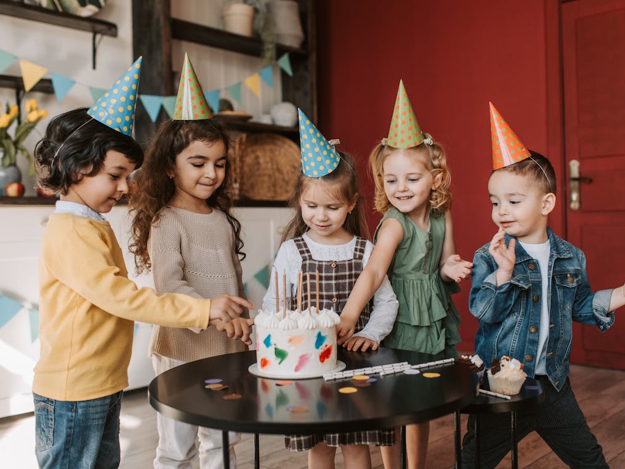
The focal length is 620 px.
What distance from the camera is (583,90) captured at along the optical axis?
3.09 m

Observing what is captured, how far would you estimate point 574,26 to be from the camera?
3098 mm

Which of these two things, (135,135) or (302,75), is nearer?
(135,135)

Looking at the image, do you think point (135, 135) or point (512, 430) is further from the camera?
point (135, 135)

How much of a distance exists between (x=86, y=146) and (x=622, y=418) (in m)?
2.10

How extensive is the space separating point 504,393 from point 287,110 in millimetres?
2855

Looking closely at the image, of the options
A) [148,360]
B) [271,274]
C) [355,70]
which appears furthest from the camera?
[355,70]

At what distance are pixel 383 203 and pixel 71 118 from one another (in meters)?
0.83

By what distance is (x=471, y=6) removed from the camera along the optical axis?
3.41 metres

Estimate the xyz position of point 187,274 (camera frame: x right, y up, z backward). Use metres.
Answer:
(-0.32, -0.10, -1.59)

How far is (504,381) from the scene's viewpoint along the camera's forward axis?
111 centimetres

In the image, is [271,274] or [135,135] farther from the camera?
[135,135]

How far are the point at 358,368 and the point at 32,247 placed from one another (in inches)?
71.1

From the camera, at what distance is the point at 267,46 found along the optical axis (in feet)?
11.9

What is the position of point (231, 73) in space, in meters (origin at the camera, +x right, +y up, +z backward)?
(-0.50, 0.99, -3.83)

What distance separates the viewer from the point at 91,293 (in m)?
1.14

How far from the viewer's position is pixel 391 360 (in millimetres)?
1168

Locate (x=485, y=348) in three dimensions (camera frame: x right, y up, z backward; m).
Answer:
(0.41, -0.27, -1.47)

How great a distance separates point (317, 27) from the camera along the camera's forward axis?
13.7ft

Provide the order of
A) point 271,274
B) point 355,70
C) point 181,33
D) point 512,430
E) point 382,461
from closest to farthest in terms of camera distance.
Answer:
point 512,430 → point 271,274 → point 382,461 → point 181,33 → point 355,70

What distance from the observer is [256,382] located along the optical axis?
103 centimetres

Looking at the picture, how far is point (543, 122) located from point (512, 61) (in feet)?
1.23

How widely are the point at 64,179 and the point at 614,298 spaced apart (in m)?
1.22
